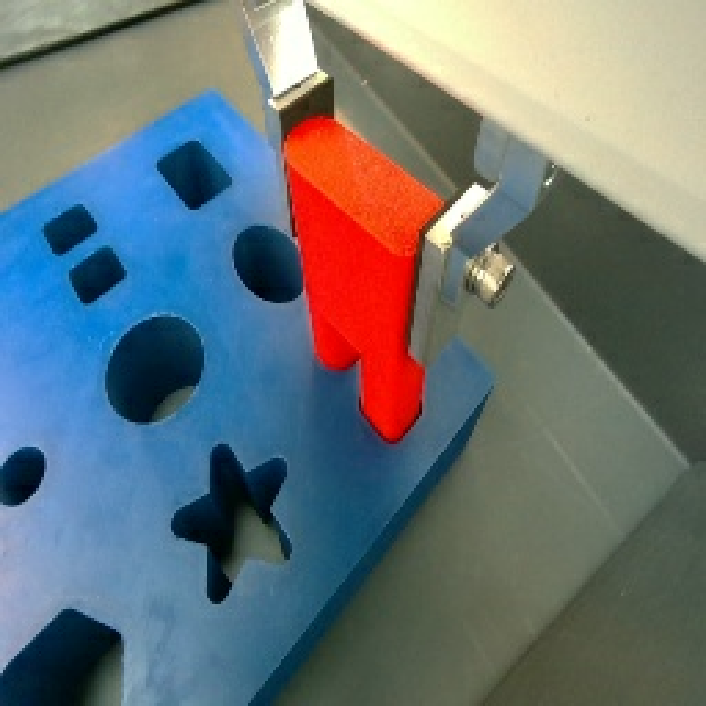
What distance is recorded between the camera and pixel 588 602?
0.202m

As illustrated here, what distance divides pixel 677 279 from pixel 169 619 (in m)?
0.259

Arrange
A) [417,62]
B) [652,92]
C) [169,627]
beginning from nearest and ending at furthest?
[652,92] < [417,62] < [169,627]

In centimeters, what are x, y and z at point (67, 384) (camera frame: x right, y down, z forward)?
(-12.4, 1.1, 19.1)

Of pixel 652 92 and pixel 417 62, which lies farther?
pixel 417 62

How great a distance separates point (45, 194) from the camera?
24.1 centimetres

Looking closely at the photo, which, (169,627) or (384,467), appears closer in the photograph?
(169,627)

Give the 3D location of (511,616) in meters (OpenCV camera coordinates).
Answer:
(0.079, 0.094, 0.203)

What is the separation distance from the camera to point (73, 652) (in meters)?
0.165

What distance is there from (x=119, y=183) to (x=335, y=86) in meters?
0.206

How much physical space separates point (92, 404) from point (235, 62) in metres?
0.299

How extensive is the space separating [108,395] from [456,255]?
0.530 ft

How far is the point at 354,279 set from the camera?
13.0 cm

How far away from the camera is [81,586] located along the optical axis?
0.151 m

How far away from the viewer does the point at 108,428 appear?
179 mm

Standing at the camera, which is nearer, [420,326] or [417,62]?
[417,62]

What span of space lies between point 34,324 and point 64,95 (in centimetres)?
24.2

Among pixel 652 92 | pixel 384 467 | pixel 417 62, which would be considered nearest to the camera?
pixel 652 92

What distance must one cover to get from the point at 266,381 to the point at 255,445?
24 millimetres

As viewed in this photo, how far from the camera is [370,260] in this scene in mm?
120

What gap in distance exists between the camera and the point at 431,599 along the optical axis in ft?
0.674

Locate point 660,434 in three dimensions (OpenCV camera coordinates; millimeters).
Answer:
(178, 35, 240)

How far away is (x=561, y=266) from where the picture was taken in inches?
10.48
